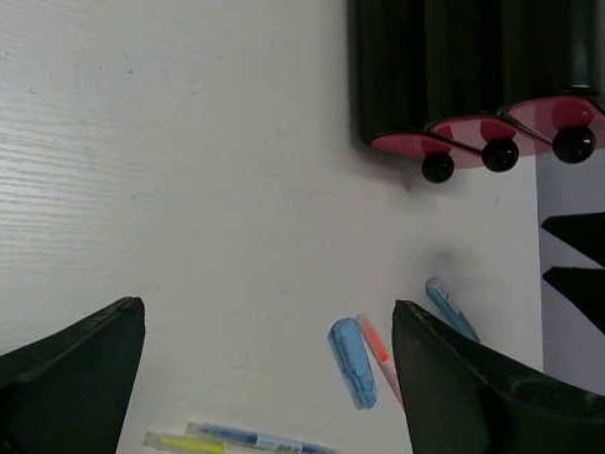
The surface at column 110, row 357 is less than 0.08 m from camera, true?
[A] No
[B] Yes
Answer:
[A] No
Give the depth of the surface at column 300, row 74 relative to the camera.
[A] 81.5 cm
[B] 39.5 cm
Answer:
[B] 39.5 cm
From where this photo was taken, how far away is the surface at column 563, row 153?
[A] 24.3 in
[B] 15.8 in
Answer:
[B] 15.8 in
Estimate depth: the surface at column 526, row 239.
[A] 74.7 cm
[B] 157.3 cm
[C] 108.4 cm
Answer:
[A] 74.7 cm
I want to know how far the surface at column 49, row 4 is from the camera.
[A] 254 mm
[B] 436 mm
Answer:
[A] 254 mm
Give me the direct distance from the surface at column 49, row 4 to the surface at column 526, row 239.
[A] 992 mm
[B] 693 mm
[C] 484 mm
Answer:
[B] 693 mm
